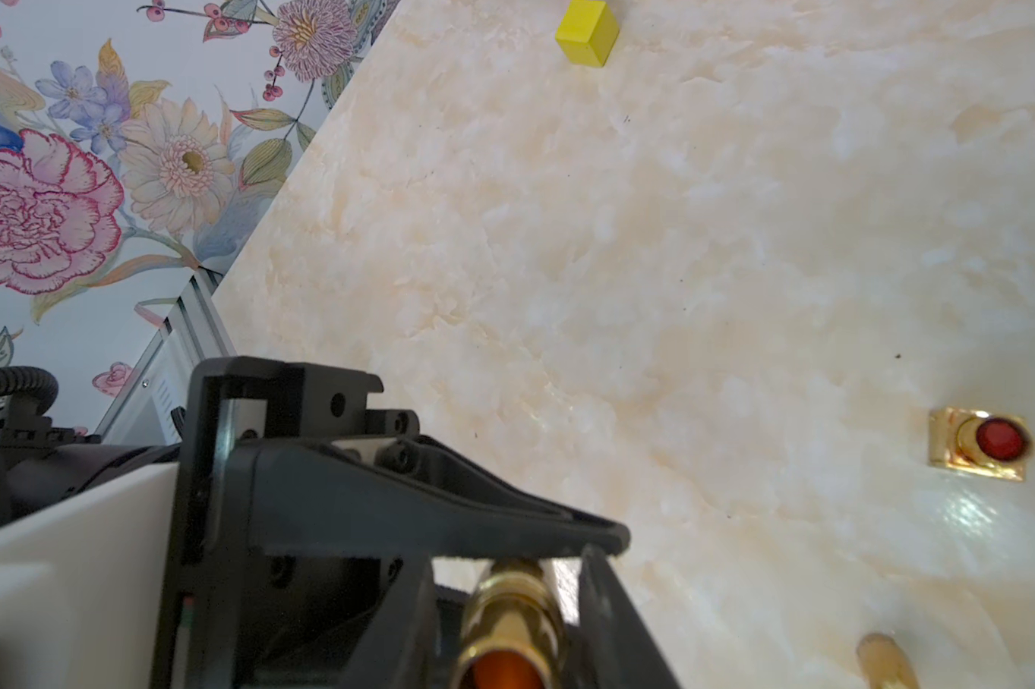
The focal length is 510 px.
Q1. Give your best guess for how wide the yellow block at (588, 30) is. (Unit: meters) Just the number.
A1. 0.039

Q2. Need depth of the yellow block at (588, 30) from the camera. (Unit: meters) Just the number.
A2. 0.347

